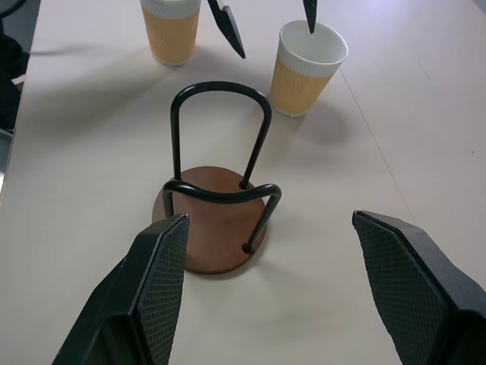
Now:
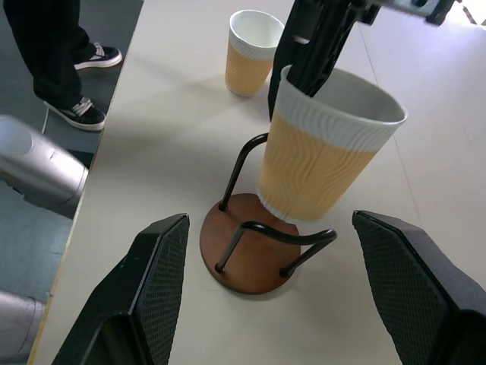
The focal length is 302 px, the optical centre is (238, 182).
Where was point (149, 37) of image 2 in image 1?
[57, 18]
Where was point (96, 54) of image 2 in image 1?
hidden
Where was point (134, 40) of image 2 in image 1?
[38, 24]
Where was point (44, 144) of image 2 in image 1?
out of view
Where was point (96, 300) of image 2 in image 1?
on the gripper
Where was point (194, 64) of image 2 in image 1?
[115, 40]
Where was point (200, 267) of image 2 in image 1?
hidden
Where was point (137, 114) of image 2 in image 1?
[55, 105]
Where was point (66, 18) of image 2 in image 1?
out of view
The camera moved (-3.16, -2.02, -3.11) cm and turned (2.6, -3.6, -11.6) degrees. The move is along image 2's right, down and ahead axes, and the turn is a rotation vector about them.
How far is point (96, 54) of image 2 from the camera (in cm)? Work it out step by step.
Match in image 1: hidden, so can't triangulate
Estimated depth ~ 131.2 cm
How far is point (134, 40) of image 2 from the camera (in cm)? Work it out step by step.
Match in image 1: (38, 24)
Lens distortion: small
Corrected for the turn = (38, 24) rotated by (-2.6, 3.6, 11.6) degrees = (100, 13)
Parallax in x = 100 - 134 = -34 px
Pixels from centre = 100 - 238 = -138 px
Depth = (focal length * move right - pixels from centre * move ahead) / parallax = (302 * (-3.16) - (-138) * (-3.11)) / (-34) = (-954.32 - 429.18) / (-34) = -1383.5 / (-34) = 40.7 cm
